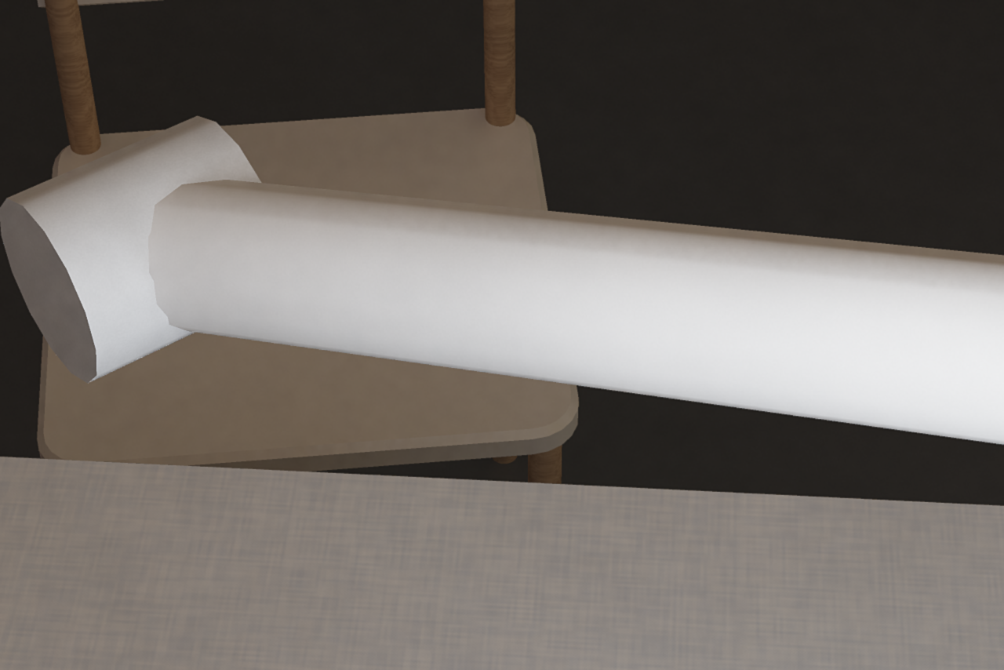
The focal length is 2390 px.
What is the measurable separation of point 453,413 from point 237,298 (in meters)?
1.133

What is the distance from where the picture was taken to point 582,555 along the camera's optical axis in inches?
55.34

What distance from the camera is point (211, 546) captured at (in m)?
1.413

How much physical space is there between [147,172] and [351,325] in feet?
0.341

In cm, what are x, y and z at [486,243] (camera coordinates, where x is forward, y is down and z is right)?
(76.2, -2.9, -0.5)

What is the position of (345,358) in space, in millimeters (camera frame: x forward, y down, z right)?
(1985, 20, -130)

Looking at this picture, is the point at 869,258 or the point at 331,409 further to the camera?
the point at 331,409

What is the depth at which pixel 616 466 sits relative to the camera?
8.255 feet

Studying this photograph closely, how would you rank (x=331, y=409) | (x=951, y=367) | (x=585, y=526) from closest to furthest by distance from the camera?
(x=951, y=367), (x=585, y=526), (x=331, y=409)

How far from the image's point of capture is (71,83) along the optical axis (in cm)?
211.5

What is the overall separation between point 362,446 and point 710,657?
0.619 meters

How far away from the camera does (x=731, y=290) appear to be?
71.6 centimetres

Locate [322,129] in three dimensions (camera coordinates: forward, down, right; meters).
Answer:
(2.195, -0.188, -0.164)

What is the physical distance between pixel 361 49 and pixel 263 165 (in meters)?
0.889

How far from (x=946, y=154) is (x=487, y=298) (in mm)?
2190

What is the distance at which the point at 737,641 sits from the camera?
1359 millimetres

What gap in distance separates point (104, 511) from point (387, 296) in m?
0.697

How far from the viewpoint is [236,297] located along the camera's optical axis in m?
0.810

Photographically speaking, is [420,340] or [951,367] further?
[420,340]

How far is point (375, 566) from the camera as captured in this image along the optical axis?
140.1cm

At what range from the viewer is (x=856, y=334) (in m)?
0.693

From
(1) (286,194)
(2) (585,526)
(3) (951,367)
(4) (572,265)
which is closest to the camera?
(3) (951,367)
